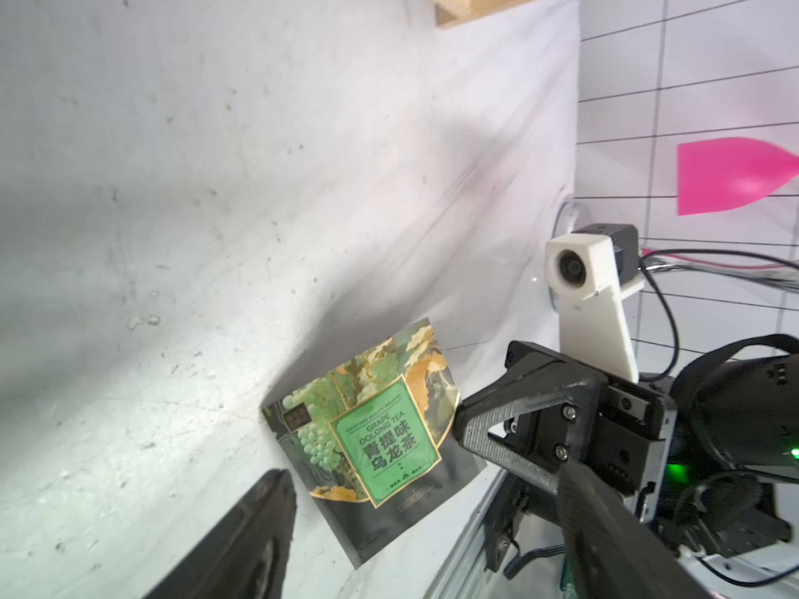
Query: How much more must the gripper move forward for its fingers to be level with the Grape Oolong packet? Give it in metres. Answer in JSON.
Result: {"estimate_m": 0.045}
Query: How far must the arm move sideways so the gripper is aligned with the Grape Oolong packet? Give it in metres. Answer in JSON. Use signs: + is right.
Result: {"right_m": -0.023}
